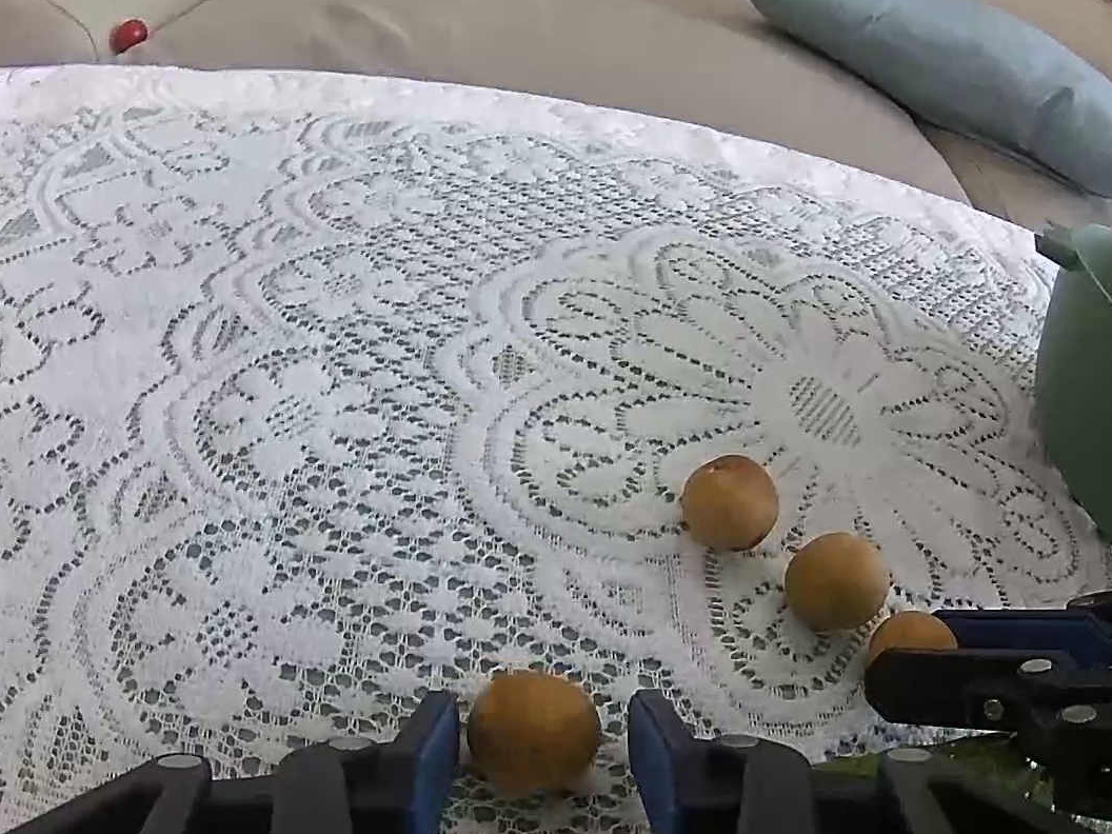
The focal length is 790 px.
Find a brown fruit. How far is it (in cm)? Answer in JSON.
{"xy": [730, 501], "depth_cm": 20.4}
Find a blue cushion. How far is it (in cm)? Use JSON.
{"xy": [946, 55], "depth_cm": 57.7}
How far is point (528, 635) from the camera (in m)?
0.190
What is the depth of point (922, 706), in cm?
16.2
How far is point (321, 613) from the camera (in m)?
0.184
